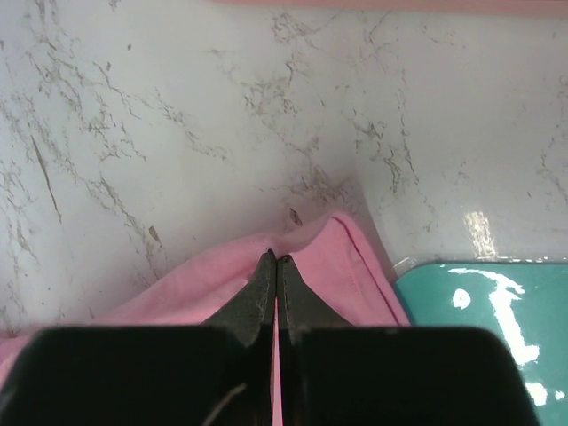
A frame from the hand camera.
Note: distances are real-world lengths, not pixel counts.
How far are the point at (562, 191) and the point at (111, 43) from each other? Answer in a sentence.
I'd say 32.8 cm.
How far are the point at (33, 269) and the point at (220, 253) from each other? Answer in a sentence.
I'd say 24.2 cm.
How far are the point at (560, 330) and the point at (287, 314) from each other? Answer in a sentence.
I'd say 17.8 cm.
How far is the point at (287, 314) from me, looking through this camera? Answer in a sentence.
It's roughly 8.5 cm from the lens.
